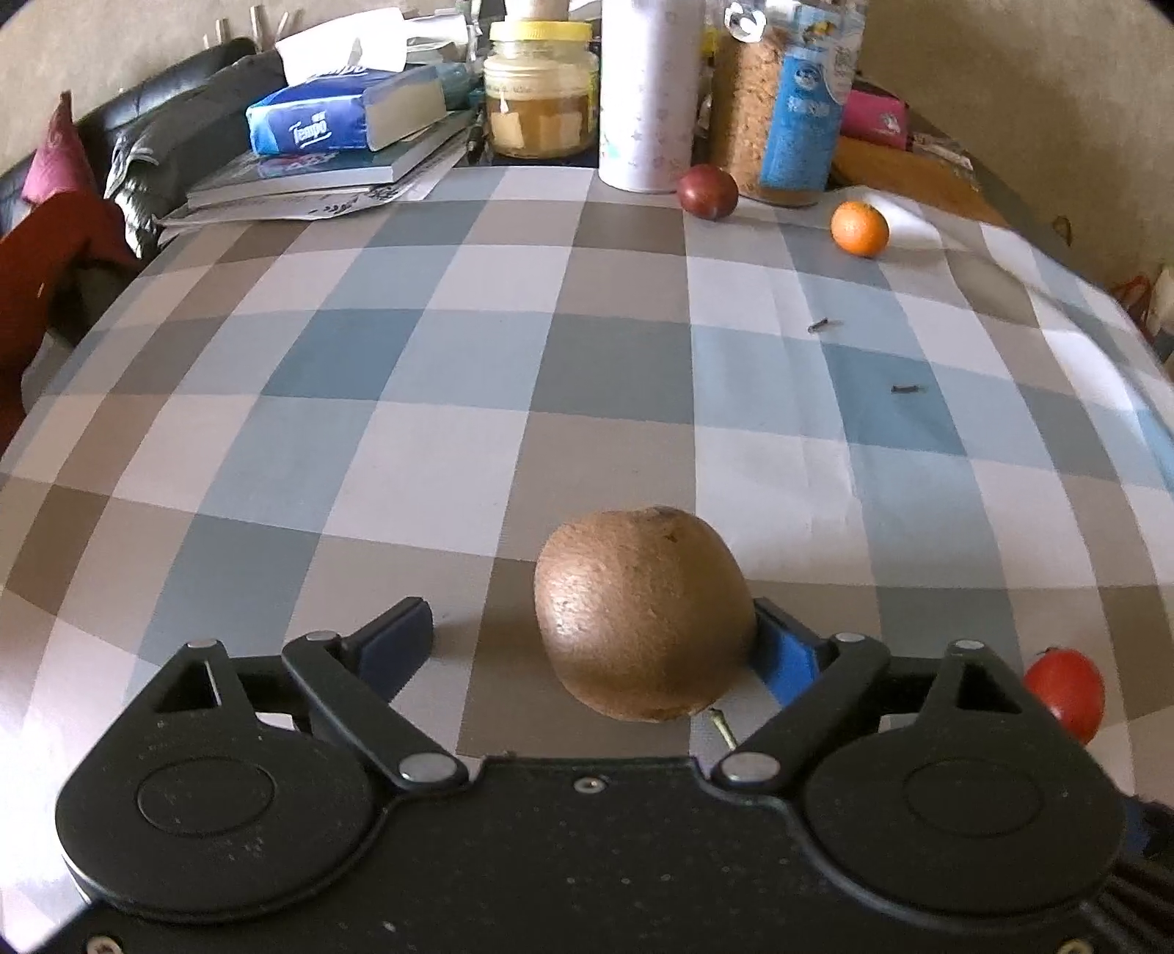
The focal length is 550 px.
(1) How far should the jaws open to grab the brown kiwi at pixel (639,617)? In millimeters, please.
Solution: 51 mm
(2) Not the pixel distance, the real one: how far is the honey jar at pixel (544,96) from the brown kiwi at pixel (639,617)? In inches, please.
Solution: 14.6 in
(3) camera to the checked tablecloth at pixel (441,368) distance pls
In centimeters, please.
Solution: 22.4 cm
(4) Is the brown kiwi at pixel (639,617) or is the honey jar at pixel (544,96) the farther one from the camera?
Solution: the honey jar
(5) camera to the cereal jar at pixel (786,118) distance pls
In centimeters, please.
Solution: 27.4 cm
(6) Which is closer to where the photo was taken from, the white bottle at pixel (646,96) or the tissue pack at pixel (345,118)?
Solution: the white bottle
